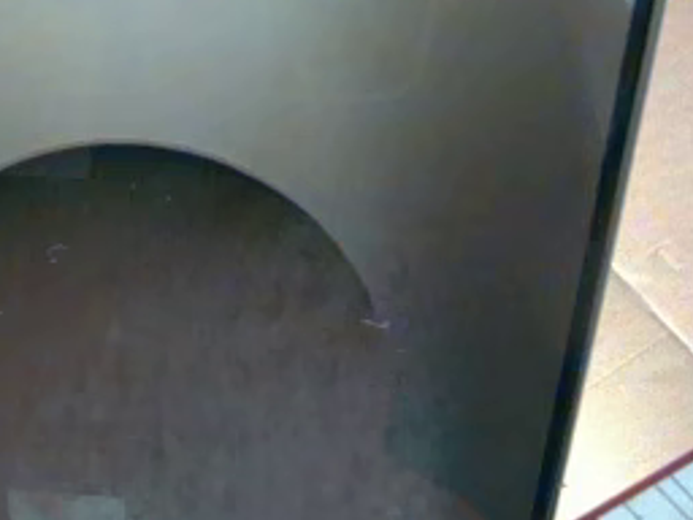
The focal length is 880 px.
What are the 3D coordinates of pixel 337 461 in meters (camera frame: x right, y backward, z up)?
(-0.001, -0.086, -0.020)

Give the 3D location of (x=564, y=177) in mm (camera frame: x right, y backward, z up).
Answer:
(18, -82, 7)

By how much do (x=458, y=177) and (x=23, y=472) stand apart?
0.049 m

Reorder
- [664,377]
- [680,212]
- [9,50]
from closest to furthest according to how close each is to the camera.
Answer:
[9,50]
[680,212]
[664,377]

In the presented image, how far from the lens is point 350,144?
0.254ft

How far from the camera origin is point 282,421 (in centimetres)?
8.4

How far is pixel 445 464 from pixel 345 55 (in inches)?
1.58

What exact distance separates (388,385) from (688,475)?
386.9cm

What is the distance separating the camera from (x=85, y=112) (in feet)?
0.239

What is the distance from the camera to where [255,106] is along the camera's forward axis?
75 mm

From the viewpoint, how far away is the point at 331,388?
84 millimetres

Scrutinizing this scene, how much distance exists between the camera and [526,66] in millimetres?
78

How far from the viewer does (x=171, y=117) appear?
0.244ft

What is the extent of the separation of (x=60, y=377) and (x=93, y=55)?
0.097 ft

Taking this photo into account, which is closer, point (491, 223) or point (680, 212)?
point (491, 223)

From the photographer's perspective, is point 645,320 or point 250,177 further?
point 645,320

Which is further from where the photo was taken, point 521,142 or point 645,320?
point 645,320

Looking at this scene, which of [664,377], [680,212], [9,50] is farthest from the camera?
[664,377]

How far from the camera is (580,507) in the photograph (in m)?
1.008

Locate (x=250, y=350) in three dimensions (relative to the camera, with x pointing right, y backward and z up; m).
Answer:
(-0.009, -0.081, -0.008)

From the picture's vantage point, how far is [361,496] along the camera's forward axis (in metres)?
0.088

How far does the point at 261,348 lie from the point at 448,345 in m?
0.017
